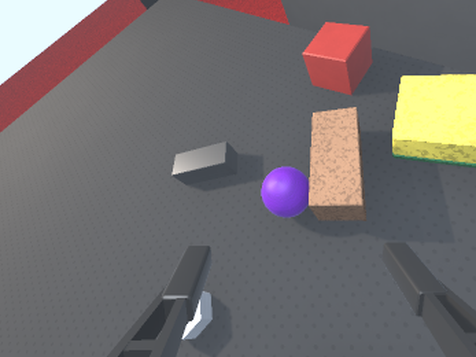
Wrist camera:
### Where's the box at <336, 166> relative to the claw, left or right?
It's right for the box at <336, 166>.

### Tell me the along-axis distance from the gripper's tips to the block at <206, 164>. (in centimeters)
Approximately 15.9cm.

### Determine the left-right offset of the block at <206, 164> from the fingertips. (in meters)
Maybe 0.077m to the left.

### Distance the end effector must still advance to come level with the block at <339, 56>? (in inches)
6.4in or so.

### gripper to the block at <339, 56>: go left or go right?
My answer: right.

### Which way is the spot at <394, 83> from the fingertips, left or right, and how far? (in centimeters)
11.6cm to the right to line up with the spot at <394, 83>.

